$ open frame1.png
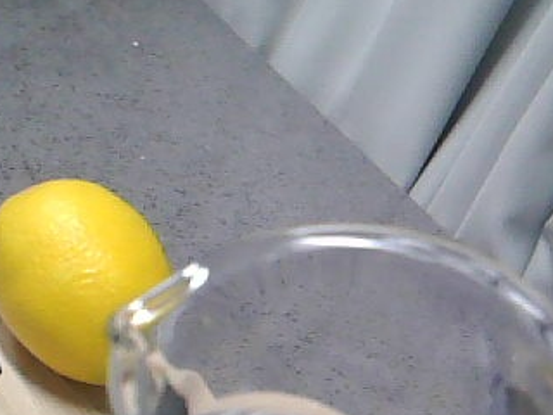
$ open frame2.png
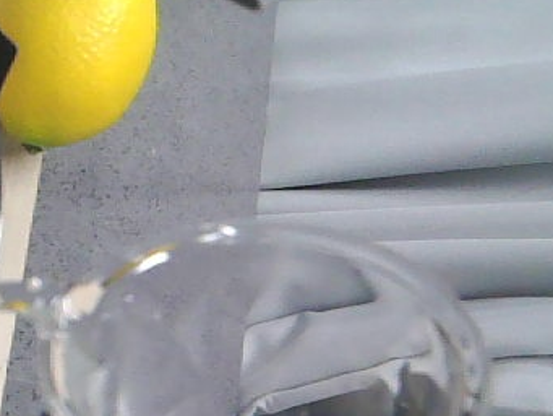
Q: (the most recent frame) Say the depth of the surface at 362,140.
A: 67.5 cm
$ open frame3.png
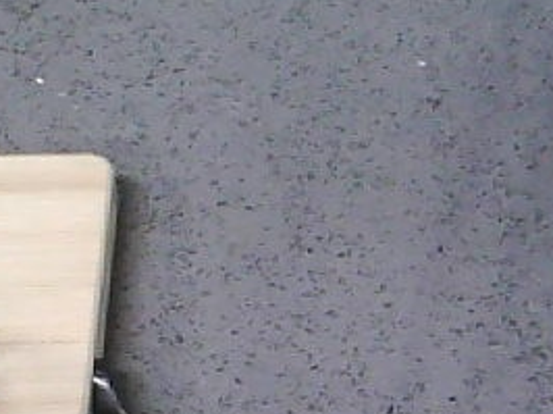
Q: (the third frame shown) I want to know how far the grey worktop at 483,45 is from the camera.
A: 42.2 cm
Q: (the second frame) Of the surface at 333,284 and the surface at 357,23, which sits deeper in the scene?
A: the surface at 357,23
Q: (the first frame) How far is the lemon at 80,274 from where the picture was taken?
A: 31.0 cm
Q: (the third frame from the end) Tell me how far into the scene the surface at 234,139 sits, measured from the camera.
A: 61.6 cm
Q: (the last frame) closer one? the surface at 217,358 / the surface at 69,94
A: the surface at 217,358
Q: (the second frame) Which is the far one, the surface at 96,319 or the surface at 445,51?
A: the surface at 445,51
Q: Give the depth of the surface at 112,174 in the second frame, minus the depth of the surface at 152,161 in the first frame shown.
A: -9.7 cm
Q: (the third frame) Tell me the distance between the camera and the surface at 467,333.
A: 33.2 cm
